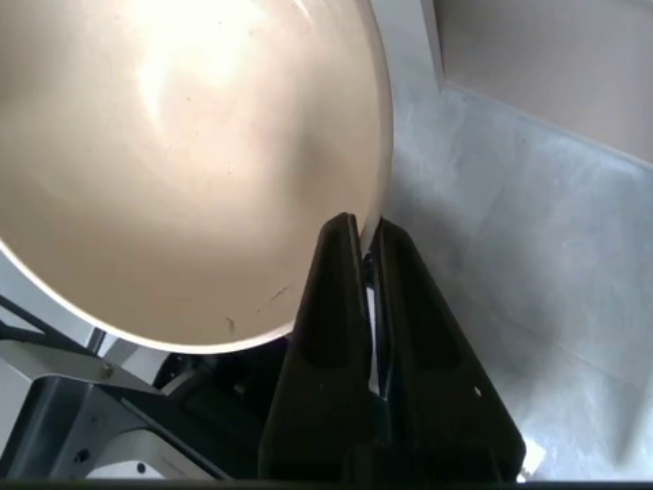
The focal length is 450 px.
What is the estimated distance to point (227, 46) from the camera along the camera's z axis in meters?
0.177

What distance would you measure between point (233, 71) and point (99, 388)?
0.265 metres

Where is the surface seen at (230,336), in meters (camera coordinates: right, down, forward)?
(-0.034, 0.032, 0.157)

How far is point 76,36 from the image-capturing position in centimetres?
17.2

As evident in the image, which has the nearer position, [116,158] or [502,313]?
[116,158]

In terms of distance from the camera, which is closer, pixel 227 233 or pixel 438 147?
pixel 227 233

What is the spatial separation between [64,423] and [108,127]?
246mm

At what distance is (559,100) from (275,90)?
0.446 meters

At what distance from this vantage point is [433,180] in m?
0.677

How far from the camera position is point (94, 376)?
335 millimetres

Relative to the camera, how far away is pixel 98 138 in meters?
0.189

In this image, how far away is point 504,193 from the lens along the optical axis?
643 mm

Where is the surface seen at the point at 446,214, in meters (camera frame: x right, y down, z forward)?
(0.183, -0.047, 0.673)

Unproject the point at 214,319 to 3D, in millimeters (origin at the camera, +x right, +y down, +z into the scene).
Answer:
(-42, 28, 167)

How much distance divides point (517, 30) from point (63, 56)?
0.493 metres

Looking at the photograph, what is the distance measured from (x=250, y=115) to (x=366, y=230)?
0.087m

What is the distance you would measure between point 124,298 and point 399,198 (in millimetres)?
568

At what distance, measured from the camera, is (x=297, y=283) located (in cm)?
16.5

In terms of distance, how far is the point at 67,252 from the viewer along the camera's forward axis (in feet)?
0.581

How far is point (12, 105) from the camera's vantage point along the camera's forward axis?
0.169 meters

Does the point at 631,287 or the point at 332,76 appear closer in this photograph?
the point at 332,76
